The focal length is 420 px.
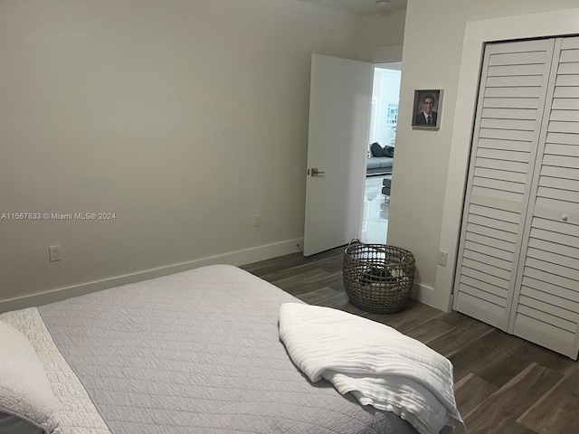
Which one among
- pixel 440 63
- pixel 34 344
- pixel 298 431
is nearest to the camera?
pixel 298 431

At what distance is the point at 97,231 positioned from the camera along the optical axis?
10.2 ft

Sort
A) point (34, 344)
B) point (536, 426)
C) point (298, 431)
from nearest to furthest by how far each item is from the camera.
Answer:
point (298, 431) < point (34, 344) < point (536, 426)

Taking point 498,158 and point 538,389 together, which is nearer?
point 538,389

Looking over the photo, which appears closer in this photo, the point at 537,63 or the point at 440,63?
the point at 537,63

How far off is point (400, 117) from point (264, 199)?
57.9 inches

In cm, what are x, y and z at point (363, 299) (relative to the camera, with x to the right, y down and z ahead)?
(55, 62, 318)

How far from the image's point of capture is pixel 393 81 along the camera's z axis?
11.0m

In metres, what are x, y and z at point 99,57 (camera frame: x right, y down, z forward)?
(-1.29, -1.08, 2.87)

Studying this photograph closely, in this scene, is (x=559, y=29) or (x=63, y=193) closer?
(x=559, y=29)

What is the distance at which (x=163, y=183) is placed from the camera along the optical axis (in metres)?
3.37

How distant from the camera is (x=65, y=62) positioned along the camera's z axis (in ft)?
9.02

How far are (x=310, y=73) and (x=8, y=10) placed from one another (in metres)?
2.42

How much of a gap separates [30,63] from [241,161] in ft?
5.67

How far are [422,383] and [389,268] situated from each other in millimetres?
1794

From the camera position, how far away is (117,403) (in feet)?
4.22

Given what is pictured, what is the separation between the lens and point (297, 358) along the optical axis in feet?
4.84

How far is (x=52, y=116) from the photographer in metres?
2.76

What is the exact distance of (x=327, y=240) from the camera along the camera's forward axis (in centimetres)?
446

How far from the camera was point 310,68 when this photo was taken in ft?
13.4

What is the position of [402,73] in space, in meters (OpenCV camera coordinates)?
(0.87, -1.11, 3.26)

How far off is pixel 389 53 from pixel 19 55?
315 cm

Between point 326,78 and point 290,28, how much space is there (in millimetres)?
546
